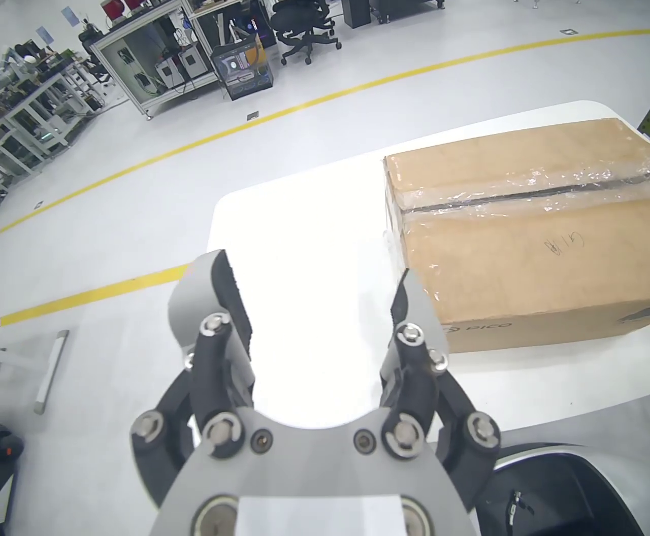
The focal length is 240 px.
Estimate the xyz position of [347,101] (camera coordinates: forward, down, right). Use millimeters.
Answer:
(1934, -1388, 252)

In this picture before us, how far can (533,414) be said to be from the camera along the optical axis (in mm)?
277

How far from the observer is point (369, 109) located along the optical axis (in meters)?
1.800

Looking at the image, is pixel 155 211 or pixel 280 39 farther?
pixel 280 39

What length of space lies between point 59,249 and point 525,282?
288.9 cm

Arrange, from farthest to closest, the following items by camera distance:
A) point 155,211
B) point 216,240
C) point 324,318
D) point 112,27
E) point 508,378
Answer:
point 112,27
point 155,211
point 216,240
point 324,318
point 508,378

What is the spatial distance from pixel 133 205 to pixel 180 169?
47.7 cm

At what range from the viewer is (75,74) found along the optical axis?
3712 millimetres

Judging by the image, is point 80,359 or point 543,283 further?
point 80,359

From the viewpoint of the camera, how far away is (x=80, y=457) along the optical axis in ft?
3.250

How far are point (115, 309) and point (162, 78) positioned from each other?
2767 millimetres

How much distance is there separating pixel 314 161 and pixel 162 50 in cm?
275.0

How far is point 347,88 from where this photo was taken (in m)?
2.047

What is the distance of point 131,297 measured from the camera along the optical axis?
1416 millimetres

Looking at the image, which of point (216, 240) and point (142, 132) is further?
point (142, 132)

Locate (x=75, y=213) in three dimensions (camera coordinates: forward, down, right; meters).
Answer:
(2.128, -0.542, -2.248)

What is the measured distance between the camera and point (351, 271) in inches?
17.45

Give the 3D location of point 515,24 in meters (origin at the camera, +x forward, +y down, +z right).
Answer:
(2.029, -2.389, 1.915)

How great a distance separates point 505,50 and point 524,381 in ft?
9.229

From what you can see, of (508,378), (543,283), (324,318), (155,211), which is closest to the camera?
(543,283)

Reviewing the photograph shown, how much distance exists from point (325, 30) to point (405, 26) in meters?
0.986

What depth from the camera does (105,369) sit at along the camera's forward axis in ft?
3.940

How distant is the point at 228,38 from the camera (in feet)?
7.641
